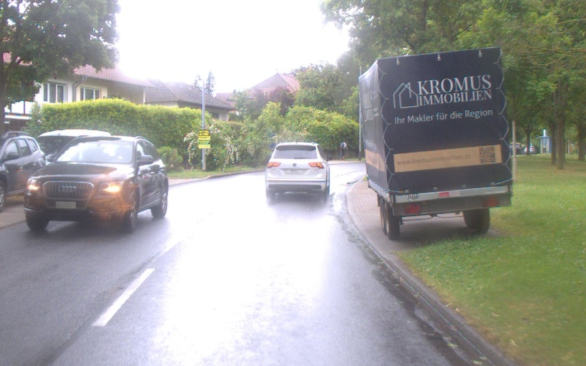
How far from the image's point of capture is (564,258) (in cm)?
883

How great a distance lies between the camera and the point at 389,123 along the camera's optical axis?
10953mm

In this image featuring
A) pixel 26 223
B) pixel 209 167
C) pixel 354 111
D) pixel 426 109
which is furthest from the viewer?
pixel 354 111

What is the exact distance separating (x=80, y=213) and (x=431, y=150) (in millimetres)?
6076

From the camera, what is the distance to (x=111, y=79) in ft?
165

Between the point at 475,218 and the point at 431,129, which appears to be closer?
the point at 431,129

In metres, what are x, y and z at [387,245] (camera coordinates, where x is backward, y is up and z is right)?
(-11.57, -0.94, 1.46)

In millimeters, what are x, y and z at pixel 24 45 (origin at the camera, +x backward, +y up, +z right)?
(-19975, 3662, -7511)

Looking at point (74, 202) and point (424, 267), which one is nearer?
point (424, 267)

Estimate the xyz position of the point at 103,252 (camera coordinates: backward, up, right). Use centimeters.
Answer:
(-1035, -95, -270)

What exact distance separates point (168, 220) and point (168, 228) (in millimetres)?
1210

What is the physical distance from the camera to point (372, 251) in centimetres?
1150

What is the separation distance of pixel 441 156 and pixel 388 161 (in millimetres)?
793

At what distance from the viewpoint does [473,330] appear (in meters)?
6.31

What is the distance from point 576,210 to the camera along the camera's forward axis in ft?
44.4

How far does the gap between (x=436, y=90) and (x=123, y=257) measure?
5.12m

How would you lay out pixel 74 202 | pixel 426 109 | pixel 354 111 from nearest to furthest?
pixel 426 109 < pixel 74 202 < pixel 354 111

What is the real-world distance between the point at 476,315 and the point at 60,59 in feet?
54.5

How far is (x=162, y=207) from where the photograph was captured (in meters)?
15.9

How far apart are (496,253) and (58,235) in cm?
694

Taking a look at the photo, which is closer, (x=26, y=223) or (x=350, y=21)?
(x=26, y=223)

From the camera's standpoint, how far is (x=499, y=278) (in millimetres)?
7987

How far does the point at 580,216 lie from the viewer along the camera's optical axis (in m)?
12.7
